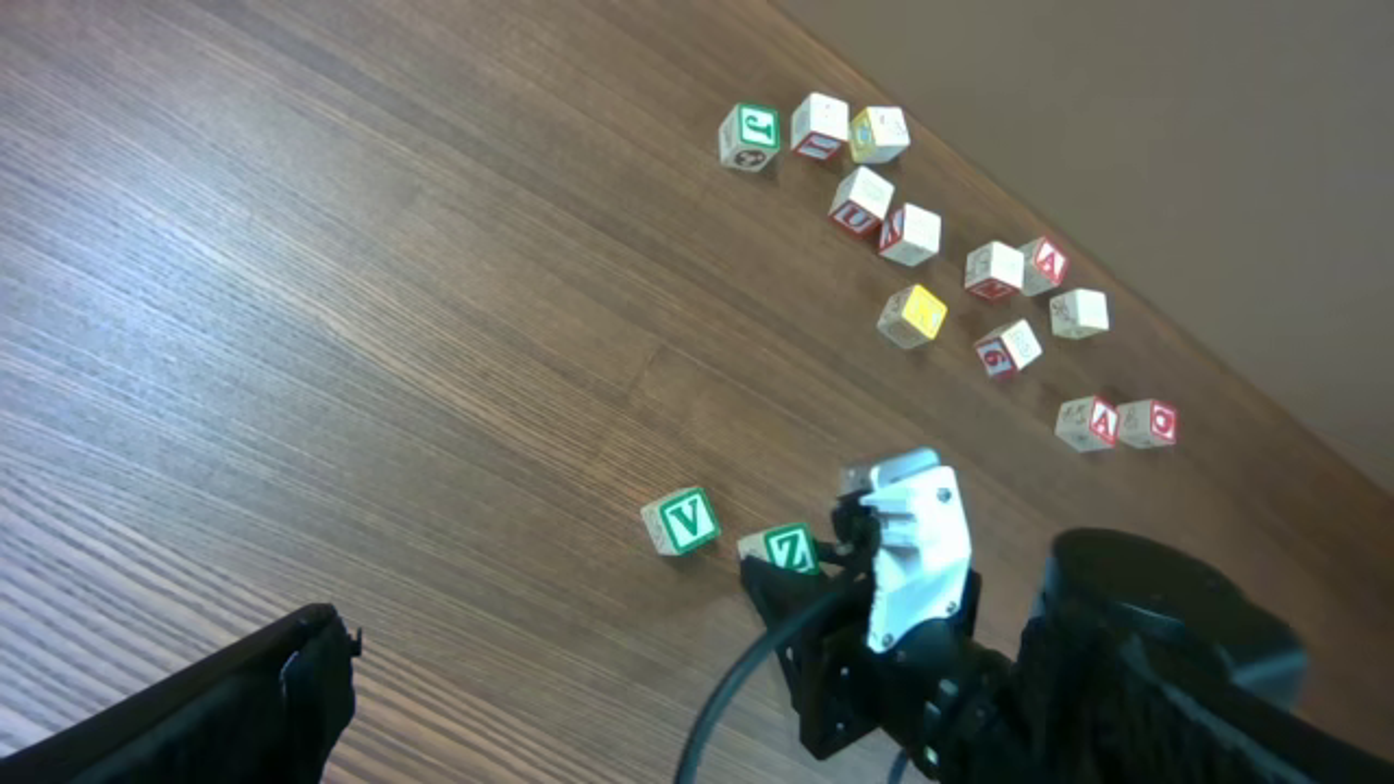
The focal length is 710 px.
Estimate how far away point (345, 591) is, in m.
0.349
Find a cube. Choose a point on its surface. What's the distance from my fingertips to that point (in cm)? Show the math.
Where the fingertips would meet: pixel (691, 645), depth ≈ 9.5 cm
Cube: pixel (680, 519), depth ≈ 39.2 cm
Ahead = object depth - fingertip depth = 39.2 - 9.5 = 29.7 cm
Right of the fingertips ≈ -0.9 cm
Down from the fingertips ≈ 3.5 cm
Total distance = √(ahead² + right² + down²) = √(29.7² + (-0.9)² + 3.5²) = 29.9 cm
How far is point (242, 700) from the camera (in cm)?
7.4
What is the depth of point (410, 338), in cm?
38.6
